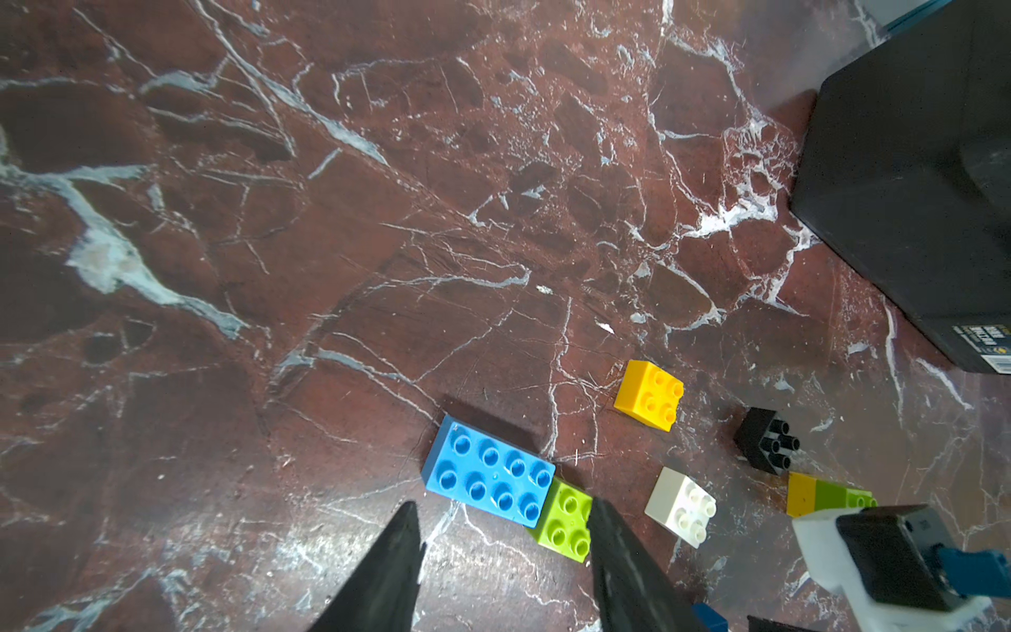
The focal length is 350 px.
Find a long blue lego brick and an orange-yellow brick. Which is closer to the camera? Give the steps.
Long blue lego brick: pixel (488, 477), depth ~ 17.9 cm
Orange-yellow brick: pixel (648, 396), depth ~ 21.7 cm
Comparison: 17.9 < 21.7
Closer to the camera: long blue lego brick
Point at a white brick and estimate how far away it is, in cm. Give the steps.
Pixel: (680, 506)
Endpoints: (667, 529), (697, 484)
Size in the image = sqrt((697 - 667)**2 + (529 - 484)**2) = 54 px
True size ~ 3.3 cm
Depth = focal length * true size / size in the image = 350 * 3.3 / 54 = 21.4 cm
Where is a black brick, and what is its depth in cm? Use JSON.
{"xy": [767, 441], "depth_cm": 25.4}
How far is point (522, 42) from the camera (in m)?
0.224
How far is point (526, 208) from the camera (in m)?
0.218
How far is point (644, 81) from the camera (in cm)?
25.9
